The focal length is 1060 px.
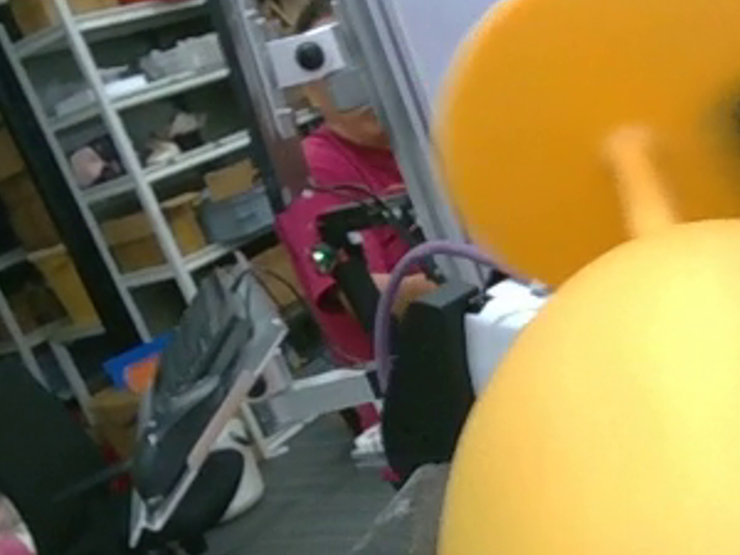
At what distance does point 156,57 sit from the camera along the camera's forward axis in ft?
14.69

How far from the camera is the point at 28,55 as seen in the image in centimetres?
435.8

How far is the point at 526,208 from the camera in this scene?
22.0 cm

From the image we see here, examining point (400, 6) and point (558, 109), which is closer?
point (558, 109)

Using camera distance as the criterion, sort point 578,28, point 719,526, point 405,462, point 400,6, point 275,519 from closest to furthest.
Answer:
1. point 719,526
2. point 578,28
3. point 405,462
4. point 400,6
5. point 275,519

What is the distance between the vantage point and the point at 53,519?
9.860ft

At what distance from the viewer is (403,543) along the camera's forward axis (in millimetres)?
109

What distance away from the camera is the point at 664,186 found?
0.680 feet

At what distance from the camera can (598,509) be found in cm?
8.4

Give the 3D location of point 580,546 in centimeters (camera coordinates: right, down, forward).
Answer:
(1.7, 2.1, 8.1)

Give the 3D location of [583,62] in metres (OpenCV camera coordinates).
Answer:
(0.043, -0.043, 0.213)

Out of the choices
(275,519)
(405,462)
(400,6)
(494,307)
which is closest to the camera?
(494,307)

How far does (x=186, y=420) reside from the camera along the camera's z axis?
2.749ft

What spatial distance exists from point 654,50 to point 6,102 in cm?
440.7

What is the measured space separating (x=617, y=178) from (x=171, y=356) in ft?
2.97

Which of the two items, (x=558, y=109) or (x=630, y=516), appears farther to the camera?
(x=558, y=109)

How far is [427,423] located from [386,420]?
3.0 cm

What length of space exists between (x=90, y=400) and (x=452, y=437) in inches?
163.76

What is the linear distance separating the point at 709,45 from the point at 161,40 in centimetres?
445.2

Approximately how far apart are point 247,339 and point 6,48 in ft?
12.54

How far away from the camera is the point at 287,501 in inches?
145.64

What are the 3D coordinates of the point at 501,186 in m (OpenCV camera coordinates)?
(0.028, -0.019, 0.221)

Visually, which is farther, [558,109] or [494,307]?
[494,307]
